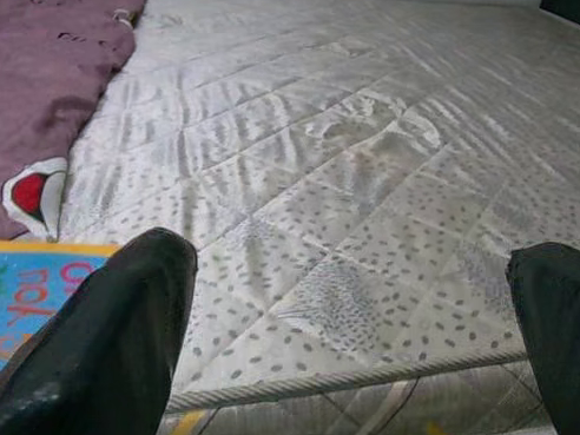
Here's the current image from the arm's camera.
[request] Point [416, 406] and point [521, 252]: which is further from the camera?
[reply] point [416, 406]
